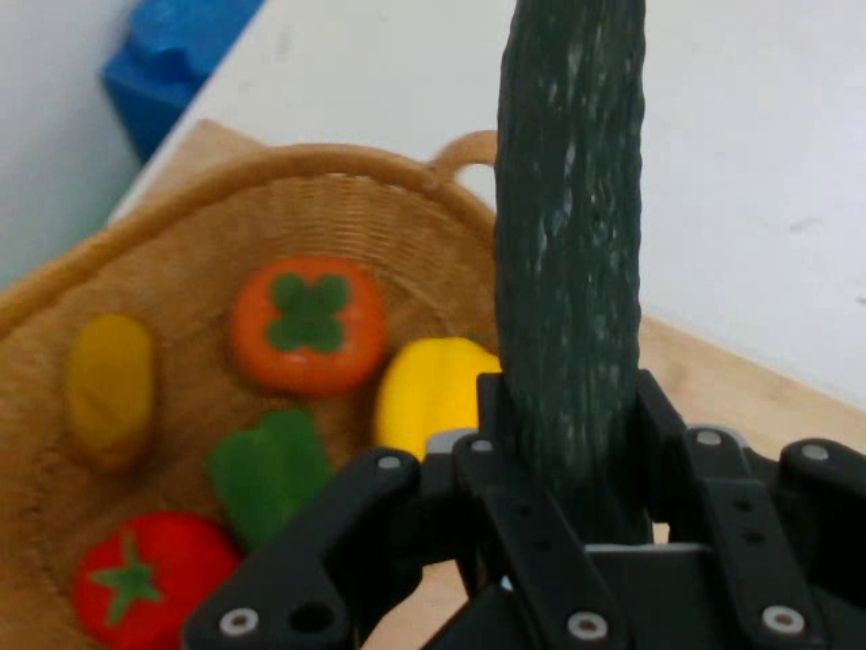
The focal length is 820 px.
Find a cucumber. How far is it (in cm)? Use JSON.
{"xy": [567, 217], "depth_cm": 16.6}
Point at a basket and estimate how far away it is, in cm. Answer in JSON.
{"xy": [391, 202], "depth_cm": 52.8}
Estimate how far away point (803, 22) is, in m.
0.694
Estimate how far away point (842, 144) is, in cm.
64.6
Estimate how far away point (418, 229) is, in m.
0.534
